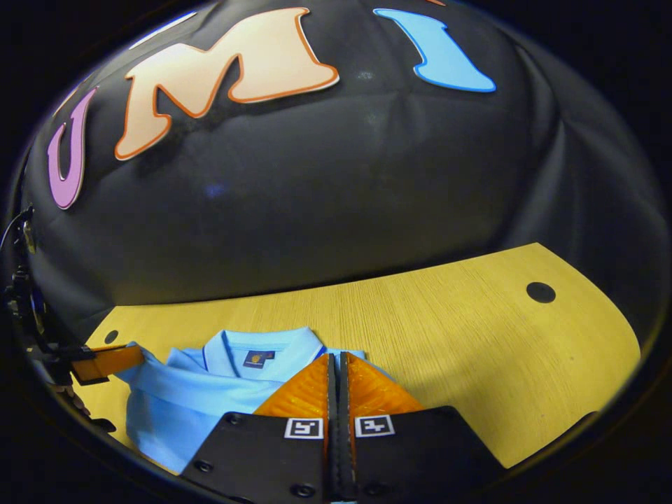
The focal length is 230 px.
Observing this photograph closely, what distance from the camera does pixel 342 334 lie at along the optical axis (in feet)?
0.888

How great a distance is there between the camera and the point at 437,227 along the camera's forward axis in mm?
348

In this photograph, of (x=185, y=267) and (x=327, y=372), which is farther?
(x=185, y=267)

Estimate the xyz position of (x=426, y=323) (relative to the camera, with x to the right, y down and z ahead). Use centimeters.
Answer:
(11.7, 10.4, 25.7)

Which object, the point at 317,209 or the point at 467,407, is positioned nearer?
the point at 467,407

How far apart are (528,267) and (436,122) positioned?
325mm

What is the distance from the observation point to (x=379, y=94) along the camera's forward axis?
23.2cm

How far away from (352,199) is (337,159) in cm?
6.8

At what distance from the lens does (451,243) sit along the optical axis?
37.0 centimetres

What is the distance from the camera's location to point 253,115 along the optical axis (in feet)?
0.753

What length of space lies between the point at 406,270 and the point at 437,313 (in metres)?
0.130

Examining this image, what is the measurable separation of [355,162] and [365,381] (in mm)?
283

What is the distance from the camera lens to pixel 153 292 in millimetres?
338

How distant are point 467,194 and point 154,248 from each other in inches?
21.74

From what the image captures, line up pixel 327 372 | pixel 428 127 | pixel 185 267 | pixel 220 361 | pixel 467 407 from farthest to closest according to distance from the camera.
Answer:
pixel 185 267 > pixel 428 127 > pixel 220 361 > pixel 467 407 > pixel 327 372

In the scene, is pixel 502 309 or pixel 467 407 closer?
pixel 467 407

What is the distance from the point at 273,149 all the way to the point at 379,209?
179 mm

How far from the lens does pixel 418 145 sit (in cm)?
27.5

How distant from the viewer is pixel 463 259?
39.5cm

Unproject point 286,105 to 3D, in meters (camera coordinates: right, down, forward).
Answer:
(-0.065, -0.220, 0.229)

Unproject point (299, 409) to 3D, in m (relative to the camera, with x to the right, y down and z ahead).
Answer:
(-0.017, 0.079, 0.075)

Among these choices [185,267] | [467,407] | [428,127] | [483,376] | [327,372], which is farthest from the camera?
[185,267]

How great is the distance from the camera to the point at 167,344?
0.270 metres
